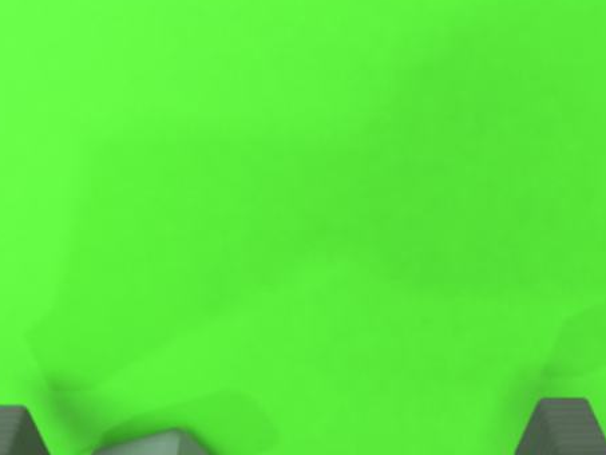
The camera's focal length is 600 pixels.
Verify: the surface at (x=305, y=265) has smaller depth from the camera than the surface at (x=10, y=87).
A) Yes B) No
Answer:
B
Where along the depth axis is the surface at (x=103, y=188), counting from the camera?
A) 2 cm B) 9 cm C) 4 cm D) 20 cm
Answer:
B
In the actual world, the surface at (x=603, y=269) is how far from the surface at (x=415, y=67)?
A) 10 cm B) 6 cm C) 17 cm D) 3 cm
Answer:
B
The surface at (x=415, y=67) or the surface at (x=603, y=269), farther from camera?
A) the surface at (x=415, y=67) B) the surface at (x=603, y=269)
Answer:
B
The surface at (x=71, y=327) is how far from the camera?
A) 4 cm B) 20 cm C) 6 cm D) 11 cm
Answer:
D
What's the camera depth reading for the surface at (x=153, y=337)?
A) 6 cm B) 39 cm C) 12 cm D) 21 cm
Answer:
C
